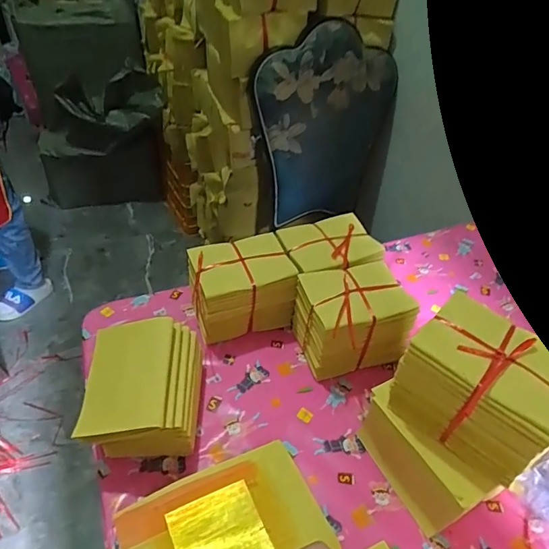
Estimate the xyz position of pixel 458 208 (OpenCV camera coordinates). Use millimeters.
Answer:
(867, -310, 2134)

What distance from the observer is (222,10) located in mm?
1207

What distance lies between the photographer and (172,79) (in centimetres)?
167.7

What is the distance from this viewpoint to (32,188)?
2.269 meters

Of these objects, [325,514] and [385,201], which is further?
[385,201]

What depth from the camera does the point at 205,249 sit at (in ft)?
2.453

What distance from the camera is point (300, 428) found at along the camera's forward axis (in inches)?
26.36

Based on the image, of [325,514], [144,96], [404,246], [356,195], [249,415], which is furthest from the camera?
[144,96]

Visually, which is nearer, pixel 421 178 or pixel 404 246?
pixel 404 246

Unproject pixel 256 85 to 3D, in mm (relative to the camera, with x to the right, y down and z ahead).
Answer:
(-48, -506, 1210)

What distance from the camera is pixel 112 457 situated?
0.619 m

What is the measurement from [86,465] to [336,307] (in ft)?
3.546

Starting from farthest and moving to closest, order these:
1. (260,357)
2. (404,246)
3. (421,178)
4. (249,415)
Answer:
(421,178), (404,246), (260,357), (249,415)

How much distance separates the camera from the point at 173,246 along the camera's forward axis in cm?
201.6

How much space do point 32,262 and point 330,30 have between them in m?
1.302

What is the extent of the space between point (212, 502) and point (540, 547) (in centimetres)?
41.6

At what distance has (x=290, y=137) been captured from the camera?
51.19 inches

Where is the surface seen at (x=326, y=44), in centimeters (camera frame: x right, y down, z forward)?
(13.3, -58.6, 115.5)

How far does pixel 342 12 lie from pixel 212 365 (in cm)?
100.1

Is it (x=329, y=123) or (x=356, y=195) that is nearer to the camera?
(x=329, y=123)

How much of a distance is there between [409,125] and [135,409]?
167.7 centimetres

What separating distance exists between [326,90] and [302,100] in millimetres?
77

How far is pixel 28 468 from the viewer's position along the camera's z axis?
1.333m
